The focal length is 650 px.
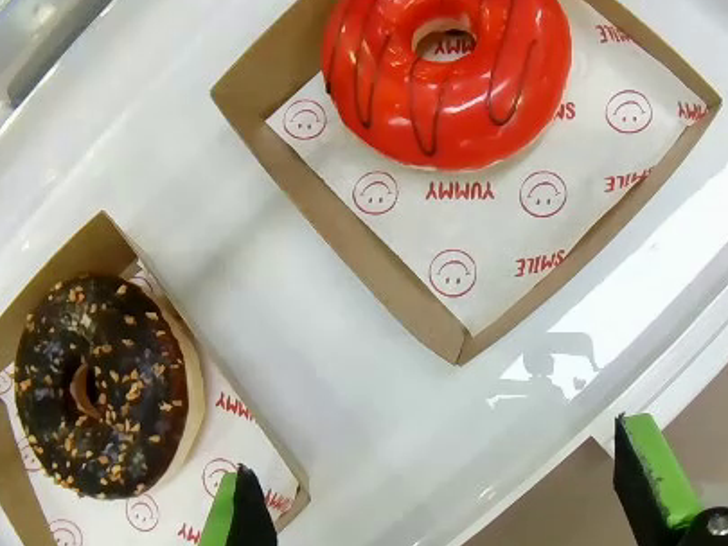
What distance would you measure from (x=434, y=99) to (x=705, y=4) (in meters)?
0.122

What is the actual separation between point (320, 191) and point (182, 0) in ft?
0.411

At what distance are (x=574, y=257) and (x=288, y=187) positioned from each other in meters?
0.110

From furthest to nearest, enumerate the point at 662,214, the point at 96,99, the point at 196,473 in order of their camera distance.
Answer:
the point at 96,99 > the point at 196,473 > the point at 662,214

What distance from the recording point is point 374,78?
0.222 meters

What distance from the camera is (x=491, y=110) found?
21.1 centimetres

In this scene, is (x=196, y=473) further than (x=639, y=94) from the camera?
Yes

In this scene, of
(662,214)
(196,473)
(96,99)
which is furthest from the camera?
(96,99)

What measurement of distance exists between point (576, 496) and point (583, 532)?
0.60 inches

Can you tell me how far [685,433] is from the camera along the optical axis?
0.221 m

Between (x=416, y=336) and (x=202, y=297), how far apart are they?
93 mm

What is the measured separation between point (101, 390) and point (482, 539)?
158mm

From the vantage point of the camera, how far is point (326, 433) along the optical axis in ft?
0.808

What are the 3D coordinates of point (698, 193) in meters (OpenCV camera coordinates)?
(0.125, -0.029, 0.220)

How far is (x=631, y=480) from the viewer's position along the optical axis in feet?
0.373

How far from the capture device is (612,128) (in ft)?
0.756

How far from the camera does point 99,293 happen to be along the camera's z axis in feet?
0.811

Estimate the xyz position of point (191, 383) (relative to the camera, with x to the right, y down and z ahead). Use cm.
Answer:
(-6.5, 4.2, 24.0)

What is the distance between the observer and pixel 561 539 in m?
0.228

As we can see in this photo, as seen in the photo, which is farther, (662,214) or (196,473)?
(196,473)

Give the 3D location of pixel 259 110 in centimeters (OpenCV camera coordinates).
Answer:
(-4.3, -6.7, 26.1)

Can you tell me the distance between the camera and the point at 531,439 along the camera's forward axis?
227 millimetres

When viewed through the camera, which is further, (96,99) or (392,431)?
(96,99)
